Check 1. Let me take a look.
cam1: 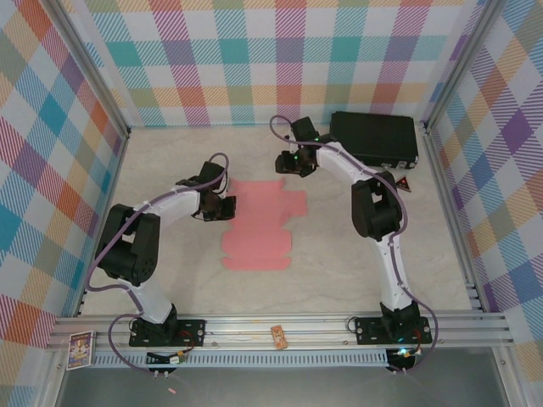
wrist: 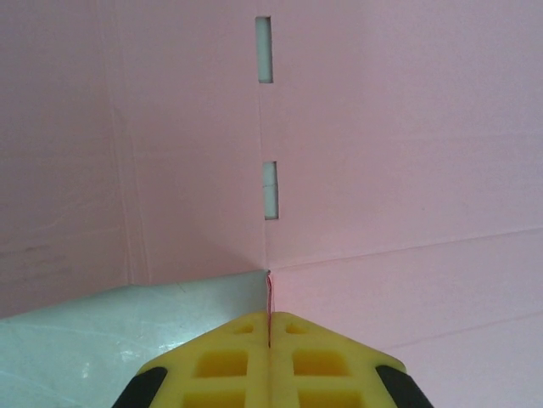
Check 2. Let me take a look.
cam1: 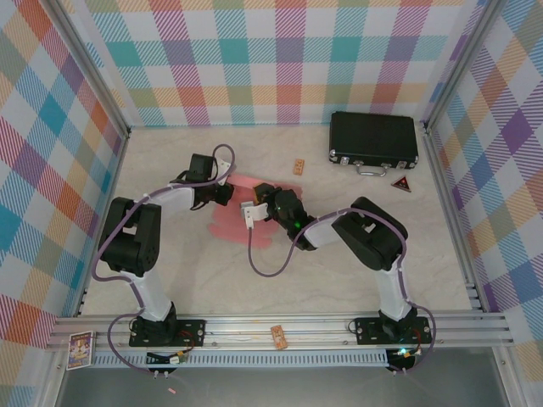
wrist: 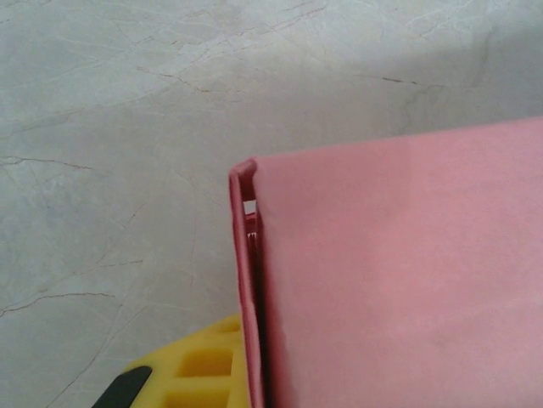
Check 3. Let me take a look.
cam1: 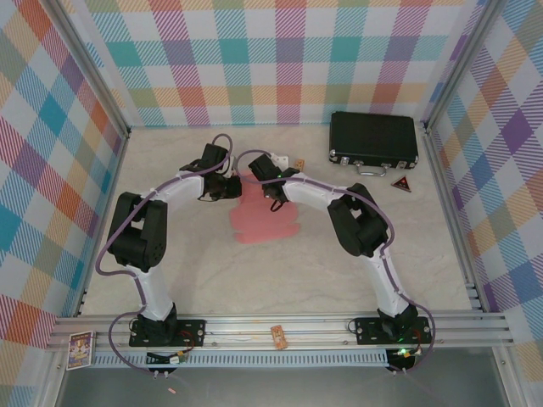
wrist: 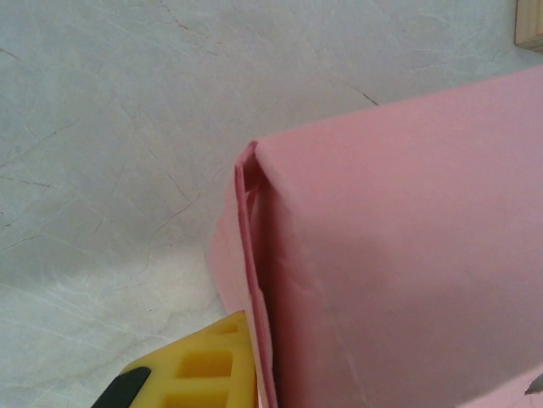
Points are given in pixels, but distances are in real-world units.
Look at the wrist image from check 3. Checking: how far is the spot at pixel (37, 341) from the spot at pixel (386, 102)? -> around 7.1 inches
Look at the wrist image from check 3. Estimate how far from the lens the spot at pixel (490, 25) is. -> around 7.3 inches
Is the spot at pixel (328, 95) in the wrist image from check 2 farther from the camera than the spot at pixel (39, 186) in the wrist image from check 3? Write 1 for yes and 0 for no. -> 1
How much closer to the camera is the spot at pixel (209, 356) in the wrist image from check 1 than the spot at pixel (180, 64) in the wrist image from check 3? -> 2.5 inches
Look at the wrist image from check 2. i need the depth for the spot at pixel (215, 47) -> around 6.3 inches
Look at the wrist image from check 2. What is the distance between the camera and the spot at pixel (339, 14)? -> around 6.7 inches
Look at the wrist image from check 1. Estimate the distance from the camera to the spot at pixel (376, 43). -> around 4.6 inches
